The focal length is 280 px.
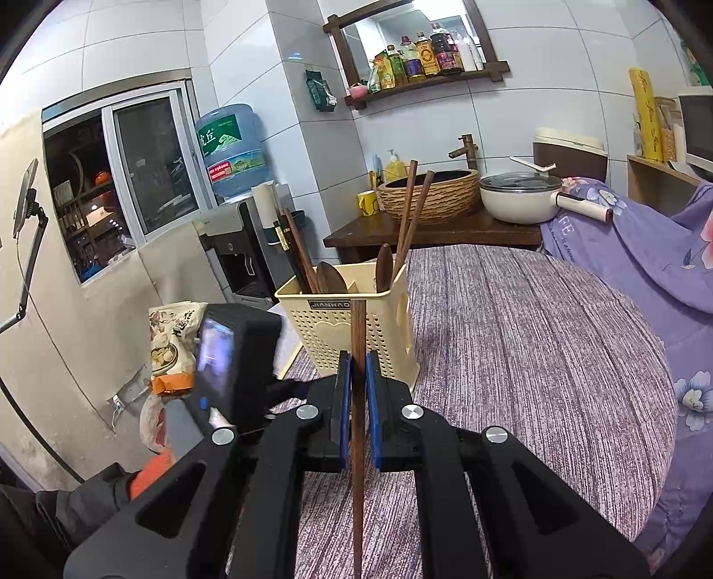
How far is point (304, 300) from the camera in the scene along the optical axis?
29.0cm

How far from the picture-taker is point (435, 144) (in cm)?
107.1

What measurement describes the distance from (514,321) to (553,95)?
1.028m

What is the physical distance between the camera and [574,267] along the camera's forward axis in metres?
0.433

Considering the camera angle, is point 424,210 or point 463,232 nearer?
point 463,232

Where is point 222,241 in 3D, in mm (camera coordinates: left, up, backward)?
(575, 196, -1068)

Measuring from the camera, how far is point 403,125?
1.093 m

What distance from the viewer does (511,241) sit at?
69.0cm

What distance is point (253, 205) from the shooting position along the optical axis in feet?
3.129

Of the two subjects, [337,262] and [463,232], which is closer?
[463,232]

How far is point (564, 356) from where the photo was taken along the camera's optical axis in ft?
0.907

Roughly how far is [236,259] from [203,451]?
117.1 cm

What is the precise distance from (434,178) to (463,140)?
0.211 metres

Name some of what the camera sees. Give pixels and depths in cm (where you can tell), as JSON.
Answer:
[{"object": "table", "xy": [535, 339], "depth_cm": 32.4}, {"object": "white pot", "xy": [522, 196], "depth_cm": 62.5}, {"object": "wooden spoon", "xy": [384, 267], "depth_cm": 23.0}, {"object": "water dispenser", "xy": [236, 250]}, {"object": "woven basin", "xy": [430, 196]}, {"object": "dark wooden chopstick", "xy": [358, 339]}]

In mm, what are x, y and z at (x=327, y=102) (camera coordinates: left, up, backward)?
(120, 767, -946)

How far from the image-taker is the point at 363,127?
3.917ft

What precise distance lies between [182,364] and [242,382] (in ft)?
1.888

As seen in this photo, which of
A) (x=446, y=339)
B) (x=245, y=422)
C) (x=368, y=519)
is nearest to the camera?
(x=245, y=422)
